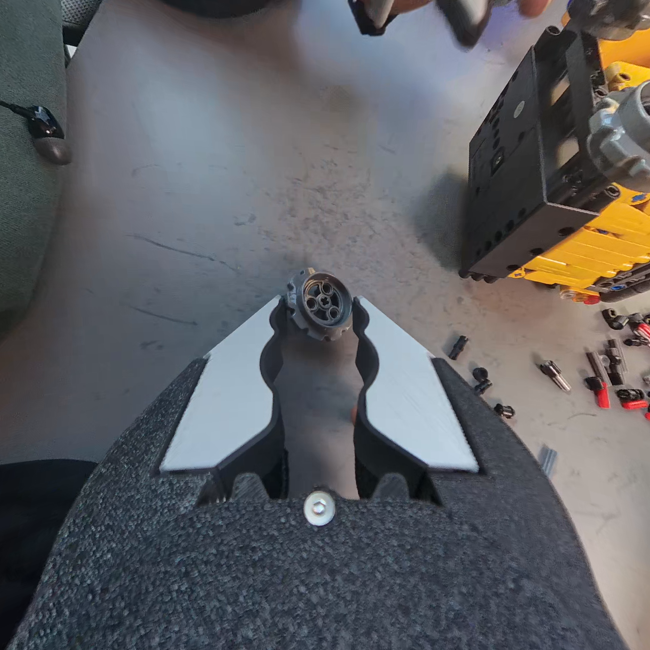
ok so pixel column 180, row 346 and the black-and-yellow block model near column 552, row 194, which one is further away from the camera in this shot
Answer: pixel column 180, row 346
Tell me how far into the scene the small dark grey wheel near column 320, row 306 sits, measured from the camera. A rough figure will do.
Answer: 146mm
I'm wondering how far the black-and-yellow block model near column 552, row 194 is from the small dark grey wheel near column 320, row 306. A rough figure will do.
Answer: 109mm
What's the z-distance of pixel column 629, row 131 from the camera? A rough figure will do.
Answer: 85mm
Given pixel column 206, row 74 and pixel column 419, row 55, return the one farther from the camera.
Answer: pixel column 419, row 55
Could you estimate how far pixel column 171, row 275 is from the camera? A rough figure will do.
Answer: 147mm
